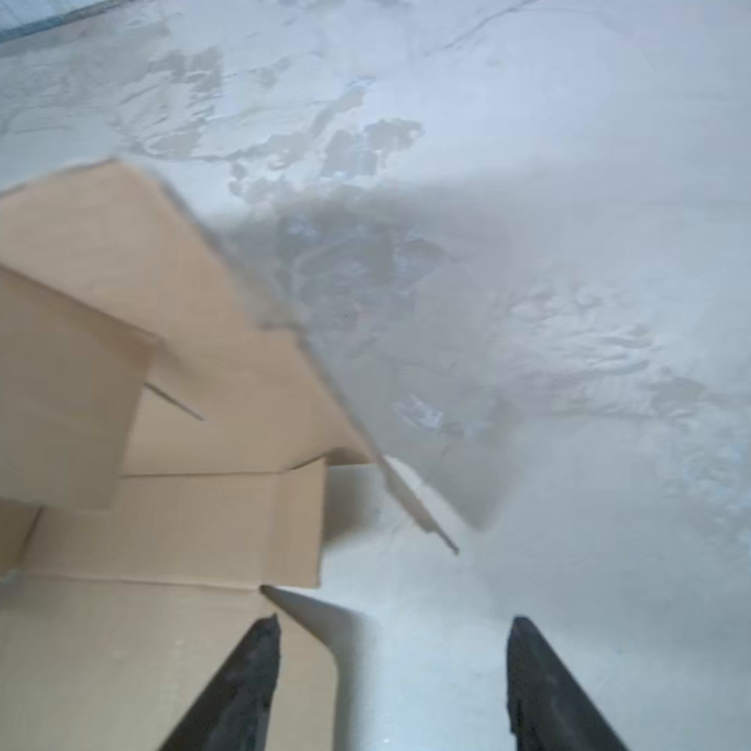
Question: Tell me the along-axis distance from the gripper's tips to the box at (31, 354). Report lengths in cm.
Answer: 3.8 centimetres

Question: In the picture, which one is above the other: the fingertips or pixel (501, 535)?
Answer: pixel (501, 535)

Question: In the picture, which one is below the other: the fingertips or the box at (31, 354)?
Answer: the fingertips

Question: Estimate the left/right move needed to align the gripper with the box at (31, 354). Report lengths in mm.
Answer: left: 82 millimetres

